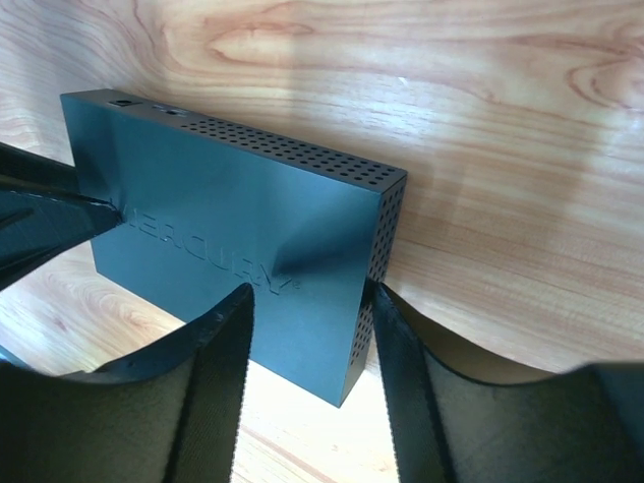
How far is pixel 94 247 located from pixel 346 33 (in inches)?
6.82

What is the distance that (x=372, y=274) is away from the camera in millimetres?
137

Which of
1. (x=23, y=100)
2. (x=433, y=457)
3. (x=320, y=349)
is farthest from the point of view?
(x=23, y=100)

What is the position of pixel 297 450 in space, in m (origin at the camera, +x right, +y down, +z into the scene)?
(-0.015, 0.129, 0.241)

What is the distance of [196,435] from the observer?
0.075 metres

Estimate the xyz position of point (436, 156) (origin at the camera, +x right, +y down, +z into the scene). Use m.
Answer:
(0.038, -0.028, 0.130)

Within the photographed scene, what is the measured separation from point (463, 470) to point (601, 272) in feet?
0.283

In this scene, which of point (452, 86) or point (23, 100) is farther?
point (23, 100)

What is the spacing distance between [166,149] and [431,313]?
0.122 metres

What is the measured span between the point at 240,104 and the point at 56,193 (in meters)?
0.089

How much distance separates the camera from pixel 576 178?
11.3cm

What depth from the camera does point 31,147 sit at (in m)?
0.254

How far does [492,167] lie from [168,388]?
0.109 m

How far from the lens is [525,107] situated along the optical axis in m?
0.112

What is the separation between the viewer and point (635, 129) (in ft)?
0.335

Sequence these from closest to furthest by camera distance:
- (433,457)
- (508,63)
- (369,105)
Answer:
(433,457) → (508,63) → (369,105)

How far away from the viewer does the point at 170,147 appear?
152mm

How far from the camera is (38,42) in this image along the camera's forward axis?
0.678ft

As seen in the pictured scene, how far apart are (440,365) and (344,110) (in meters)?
0.096

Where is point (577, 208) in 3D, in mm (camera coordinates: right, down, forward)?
(75, -10, 116)

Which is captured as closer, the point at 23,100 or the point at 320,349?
the point at 320,349

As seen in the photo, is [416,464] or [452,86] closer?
[416,464]

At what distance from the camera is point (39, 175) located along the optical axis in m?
0.188
